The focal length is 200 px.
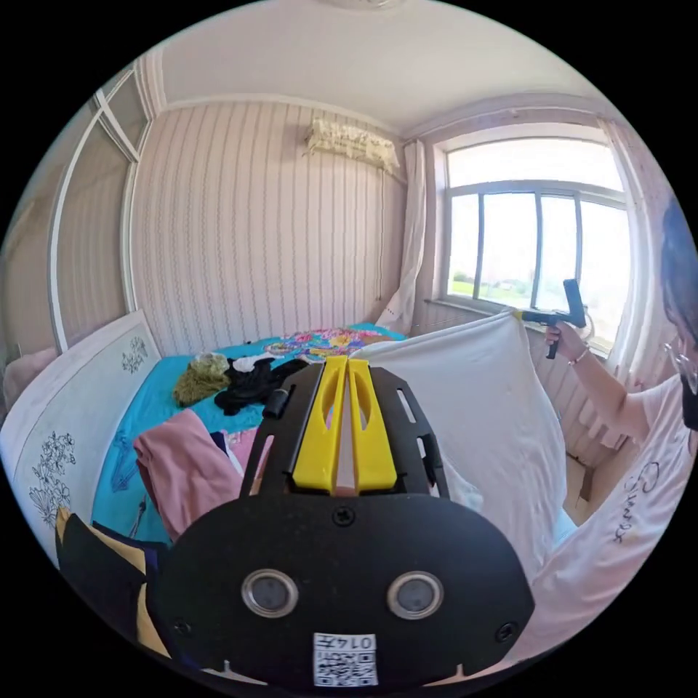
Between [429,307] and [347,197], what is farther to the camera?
[429,307]

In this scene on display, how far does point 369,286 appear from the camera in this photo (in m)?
2.48

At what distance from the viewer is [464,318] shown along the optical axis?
6.889 ft

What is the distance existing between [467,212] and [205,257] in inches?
113.48

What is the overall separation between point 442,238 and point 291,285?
192.7cm

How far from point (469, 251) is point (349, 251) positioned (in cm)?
144.6

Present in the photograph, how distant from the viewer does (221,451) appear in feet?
1.49

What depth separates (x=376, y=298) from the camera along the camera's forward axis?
102.79 inches

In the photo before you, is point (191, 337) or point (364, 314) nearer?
point (191, 337)

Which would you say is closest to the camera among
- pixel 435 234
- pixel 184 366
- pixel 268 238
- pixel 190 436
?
pixel 190 436

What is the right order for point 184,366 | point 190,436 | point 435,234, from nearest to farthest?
point 190,436
point 184,366
point 435,234

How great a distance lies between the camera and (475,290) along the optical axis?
6.865 ft

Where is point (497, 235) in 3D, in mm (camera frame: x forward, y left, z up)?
(1674, -1599, 1316)

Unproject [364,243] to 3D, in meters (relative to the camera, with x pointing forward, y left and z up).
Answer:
(2.224, -0.147, 1.331)

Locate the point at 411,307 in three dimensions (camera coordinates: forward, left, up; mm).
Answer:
(2567, -770, 626)

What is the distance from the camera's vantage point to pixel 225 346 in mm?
1831

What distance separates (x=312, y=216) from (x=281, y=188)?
0.44 metres

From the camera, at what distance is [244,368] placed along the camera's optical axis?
1338 mm

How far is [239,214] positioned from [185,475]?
6.701ft

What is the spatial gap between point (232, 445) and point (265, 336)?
1467 mm

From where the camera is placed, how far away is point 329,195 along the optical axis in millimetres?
1788

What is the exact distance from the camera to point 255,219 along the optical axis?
1547mm

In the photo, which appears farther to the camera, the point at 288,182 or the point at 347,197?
the point at 347,197
